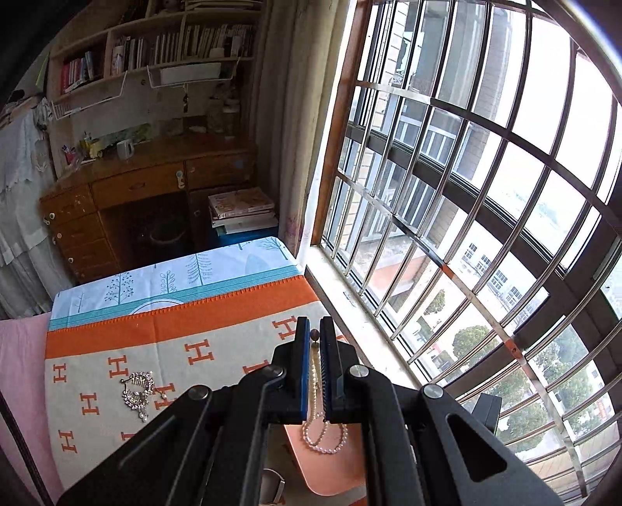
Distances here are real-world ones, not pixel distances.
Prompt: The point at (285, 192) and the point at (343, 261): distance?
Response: 17.6 inches

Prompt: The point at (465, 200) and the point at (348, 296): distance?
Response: 24.9 inches

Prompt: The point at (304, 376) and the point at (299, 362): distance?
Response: 0.3 inches

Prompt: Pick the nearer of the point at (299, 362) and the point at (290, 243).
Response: the point at (299, 362)

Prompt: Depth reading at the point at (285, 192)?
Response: 32.3 inches

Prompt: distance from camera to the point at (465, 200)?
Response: 19.5 inches

